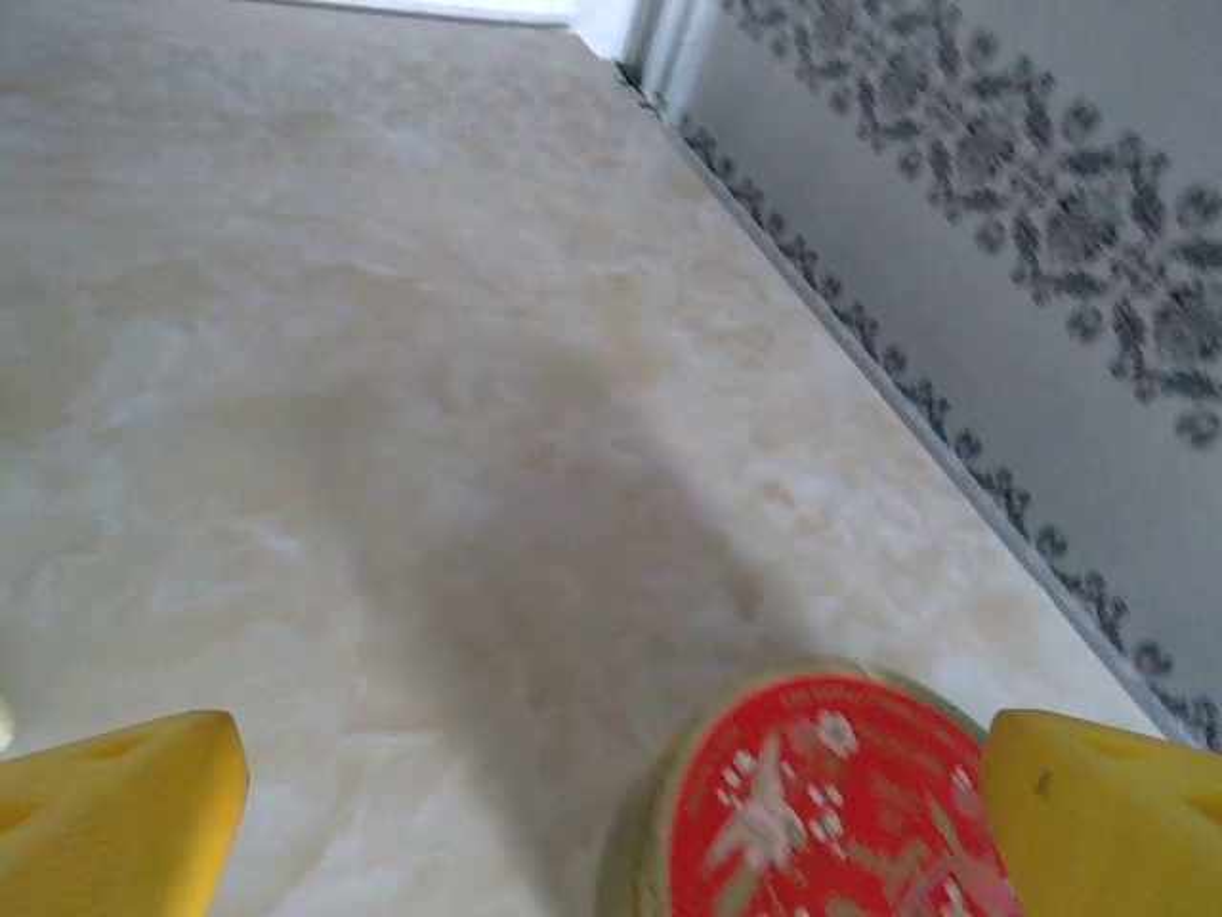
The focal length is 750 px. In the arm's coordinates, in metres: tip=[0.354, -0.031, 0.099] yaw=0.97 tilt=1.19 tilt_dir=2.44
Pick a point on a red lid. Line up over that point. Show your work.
Red lid: at (829, 801)
Going straight down, the gripper lands at: (514, 906)
Error right in the picture ≈ 0.057 m
Error up in the picture ≈ 0.014 m
Picture right, in the arm's axes = (cos(yaw), sin(yaw)) = (cos(0.97), sin(0.97)) = (0.565, 0.825)
Picture up, in the arm's axes = (-sin(yaw), cos(yaw)) = (-0.825, 0.565)
Move = error right × picture right + error up × picture up = 0.057 × (0.565, 0.825) + 0.014 × (-0.825, 0.565) = (0.021, 0.055) m
Goal = tip + move = (0.354, -0.031) + (0.021, 0.055) = (0.375, 0.024) m
Length of the move = √(0.021² + 0.055²) = 0.059 m
Lined up before the move (within 0.02 m)? 0.059 ≥ 0.02, so no
